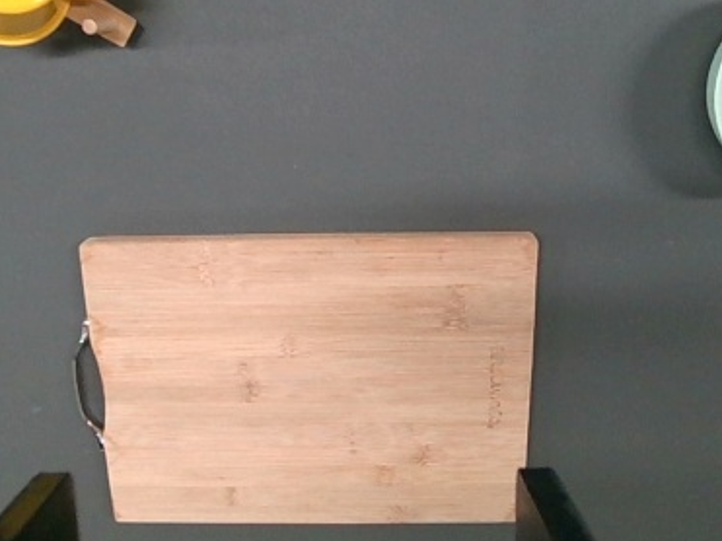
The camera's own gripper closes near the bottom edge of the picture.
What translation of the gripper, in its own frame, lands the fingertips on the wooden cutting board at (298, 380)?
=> Left: 1.1 inches / down: 3.3 inches / forward: 15.9 inches.
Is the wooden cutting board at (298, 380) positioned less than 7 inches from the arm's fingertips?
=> No.
